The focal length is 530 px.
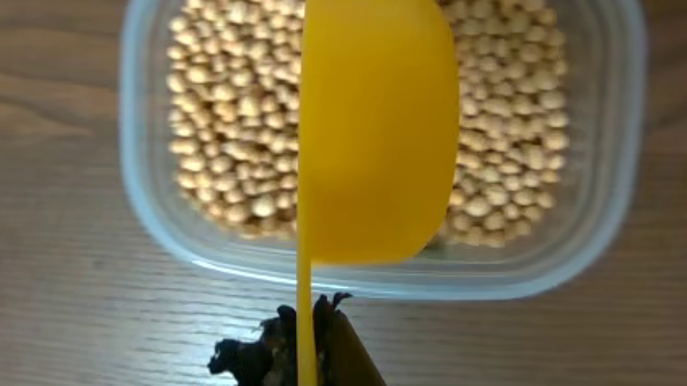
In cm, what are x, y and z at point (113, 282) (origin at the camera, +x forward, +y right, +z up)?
(25.8, -11.6, -4.5)

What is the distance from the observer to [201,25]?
0.178 m

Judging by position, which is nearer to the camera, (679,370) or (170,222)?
(170,222)

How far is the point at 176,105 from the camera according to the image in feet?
0.600

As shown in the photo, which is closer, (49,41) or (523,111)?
(523,111)

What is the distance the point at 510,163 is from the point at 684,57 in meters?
0.101

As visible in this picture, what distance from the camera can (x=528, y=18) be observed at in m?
0.177

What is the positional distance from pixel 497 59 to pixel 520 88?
0.013 m

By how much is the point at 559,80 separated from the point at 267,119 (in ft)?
0.326

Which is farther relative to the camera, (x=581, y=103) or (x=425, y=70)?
(x=581, y=103)

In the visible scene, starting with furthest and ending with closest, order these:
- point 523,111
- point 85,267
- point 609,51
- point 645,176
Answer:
1. point 85,267
2. point 645,176
3. point 523,111
4. point 609,51

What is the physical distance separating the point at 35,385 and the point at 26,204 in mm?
99

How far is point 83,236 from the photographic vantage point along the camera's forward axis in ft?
0.837

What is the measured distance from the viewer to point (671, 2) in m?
0.221

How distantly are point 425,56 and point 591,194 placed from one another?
9.8cm

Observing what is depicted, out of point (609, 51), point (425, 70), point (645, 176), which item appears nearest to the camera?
point (425, 70)

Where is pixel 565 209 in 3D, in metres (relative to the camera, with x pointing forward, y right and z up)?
(0.178, 0.071, -0.005)

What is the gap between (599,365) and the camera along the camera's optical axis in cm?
24.8

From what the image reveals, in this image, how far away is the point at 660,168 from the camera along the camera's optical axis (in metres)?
0.233

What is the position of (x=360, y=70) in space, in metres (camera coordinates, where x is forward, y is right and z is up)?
(0.093, 0.003, 0.022)

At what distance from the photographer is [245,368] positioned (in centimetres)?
7.8

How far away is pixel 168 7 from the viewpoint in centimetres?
17.0

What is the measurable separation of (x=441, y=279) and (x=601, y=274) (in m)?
0.103
